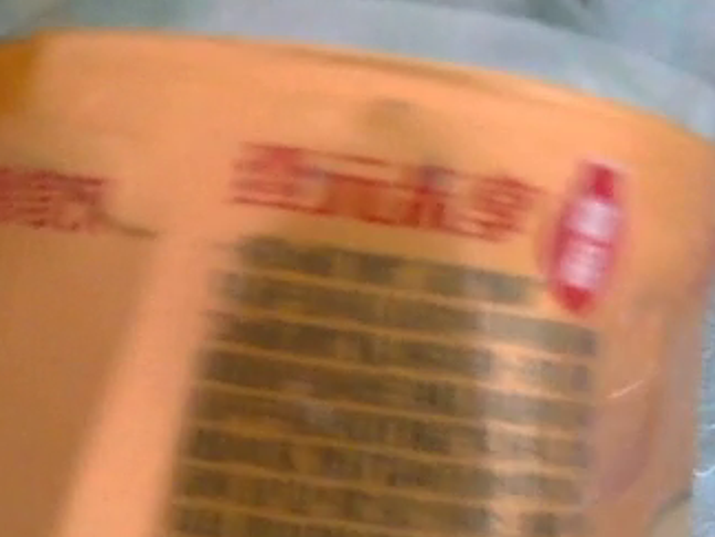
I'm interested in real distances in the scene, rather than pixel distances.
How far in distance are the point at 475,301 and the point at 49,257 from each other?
0.087 ft

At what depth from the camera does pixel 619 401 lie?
6.0 centimetres

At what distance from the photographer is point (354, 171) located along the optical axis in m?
0.05

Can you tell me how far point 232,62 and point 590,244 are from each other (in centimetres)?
2.5

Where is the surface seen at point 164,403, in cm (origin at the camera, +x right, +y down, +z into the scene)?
(-1.2, 0.8, 5.1)

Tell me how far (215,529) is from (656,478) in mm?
32

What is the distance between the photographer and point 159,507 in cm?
5.0

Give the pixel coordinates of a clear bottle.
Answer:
[332,345]

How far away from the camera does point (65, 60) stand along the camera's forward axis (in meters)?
0.05

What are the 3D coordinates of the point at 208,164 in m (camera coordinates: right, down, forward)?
(-0.009, -0.006, 0.052)

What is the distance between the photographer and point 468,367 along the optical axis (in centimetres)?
5.4

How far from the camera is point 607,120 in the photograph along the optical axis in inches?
2.31

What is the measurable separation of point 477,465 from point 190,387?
0.060 ft

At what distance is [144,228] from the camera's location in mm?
52

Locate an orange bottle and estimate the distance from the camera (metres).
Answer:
(287, 478), 0.051 metres

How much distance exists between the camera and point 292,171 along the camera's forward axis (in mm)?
53
